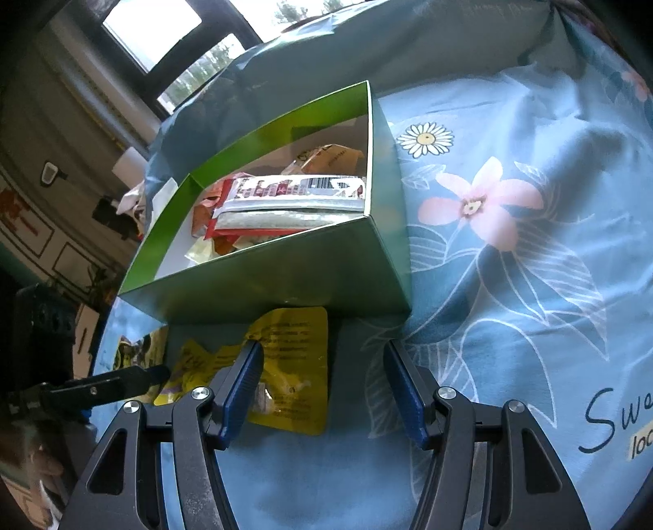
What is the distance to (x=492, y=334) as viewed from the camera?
9.8 centimetres

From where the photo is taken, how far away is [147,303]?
0.194 m

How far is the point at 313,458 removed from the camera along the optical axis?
0.106 m

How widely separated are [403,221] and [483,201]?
55mm

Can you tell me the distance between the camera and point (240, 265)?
4.42 inches

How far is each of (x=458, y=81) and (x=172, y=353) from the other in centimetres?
50.3

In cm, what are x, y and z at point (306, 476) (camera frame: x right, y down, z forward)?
(-0.9, 10.3, 10.1)

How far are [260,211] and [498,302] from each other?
152mm

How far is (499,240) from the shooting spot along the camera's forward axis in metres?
0.108

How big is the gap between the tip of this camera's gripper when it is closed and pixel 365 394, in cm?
3.2

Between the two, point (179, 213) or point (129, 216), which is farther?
point (129, 216)

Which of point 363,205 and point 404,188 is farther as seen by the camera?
point 404,188

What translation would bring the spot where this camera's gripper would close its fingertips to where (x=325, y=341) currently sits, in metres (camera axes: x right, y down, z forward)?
(-0.001, -0.003, 0.002)

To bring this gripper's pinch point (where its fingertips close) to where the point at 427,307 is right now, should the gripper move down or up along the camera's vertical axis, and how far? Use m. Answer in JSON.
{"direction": "up", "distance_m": 0.022}

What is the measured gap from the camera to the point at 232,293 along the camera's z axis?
141 millimetres

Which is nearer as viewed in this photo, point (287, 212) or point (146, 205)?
point (287, 212)

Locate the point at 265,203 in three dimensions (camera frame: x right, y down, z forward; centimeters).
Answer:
(-4.0, -5.1, 16.2)

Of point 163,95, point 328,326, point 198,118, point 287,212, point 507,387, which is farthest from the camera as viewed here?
point 163,95

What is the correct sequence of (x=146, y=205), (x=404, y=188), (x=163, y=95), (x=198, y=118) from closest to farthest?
1. (x=404, y=188)
2. (x=198, y=118)
3. (x=146, y=205)
4. (x=163, y=95)

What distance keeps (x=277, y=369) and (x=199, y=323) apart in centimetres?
12.0

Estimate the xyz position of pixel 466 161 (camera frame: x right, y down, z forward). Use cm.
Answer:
(11.5, -9.5, 16.4)

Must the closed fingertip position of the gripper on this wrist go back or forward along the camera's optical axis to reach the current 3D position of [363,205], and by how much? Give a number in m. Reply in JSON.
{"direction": "forward", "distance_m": 0.025}

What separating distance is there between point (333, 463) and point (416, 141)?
265 mm

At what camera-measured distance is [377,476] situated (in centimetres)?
8.8

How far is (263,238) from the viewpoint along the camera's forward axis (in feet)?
0.520

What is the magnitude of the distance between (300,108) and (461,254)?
211mm

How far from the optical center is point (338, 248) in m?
0.093
